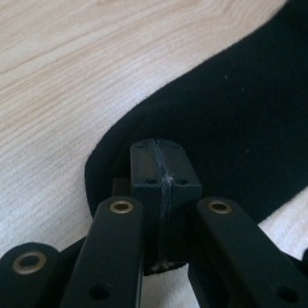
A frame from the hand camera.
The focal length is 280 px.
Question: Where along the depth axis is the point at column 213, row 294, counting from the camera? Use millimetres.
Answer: 69

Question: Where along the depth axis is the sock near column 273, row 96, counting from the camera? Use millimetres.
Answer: 123

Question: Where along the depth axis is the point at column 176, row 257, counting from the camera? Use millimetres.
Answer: 82

